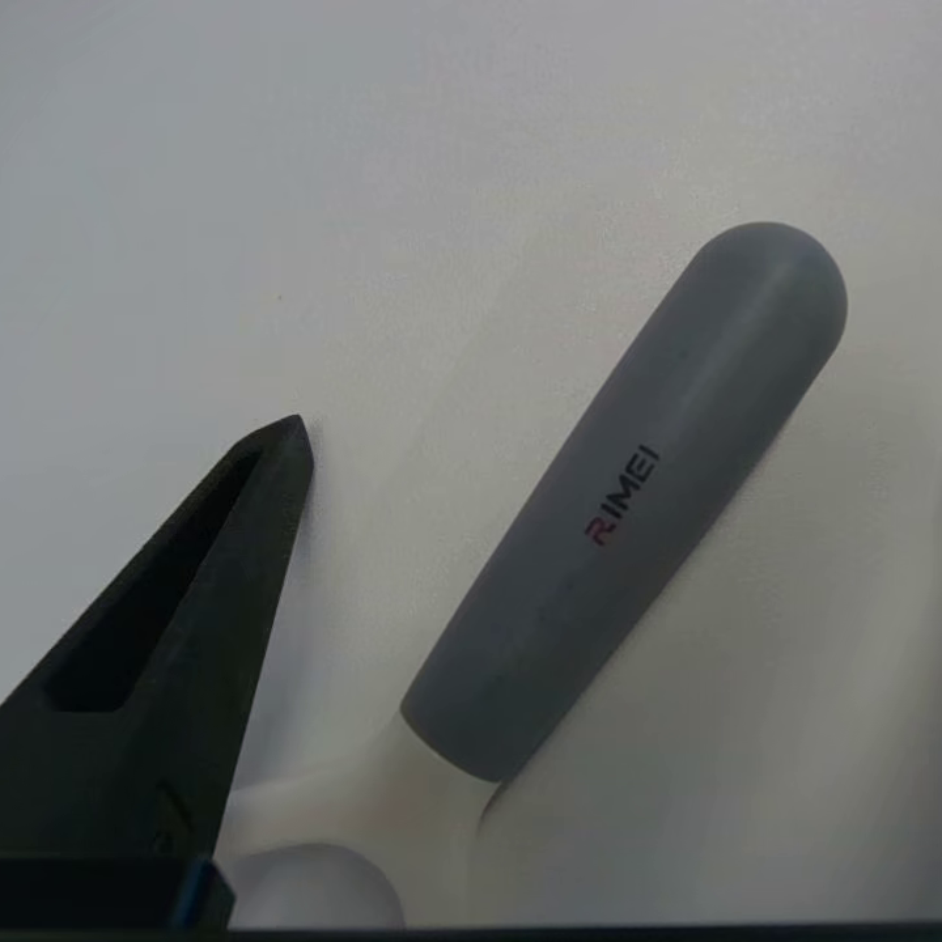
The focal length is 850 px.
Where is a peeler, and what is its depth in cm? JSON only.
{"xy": [641, 497], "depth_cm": 11.2}
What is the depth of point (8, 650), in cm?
13.1
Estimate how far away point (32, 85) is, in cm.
14.4
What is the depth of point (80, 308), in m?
0.14
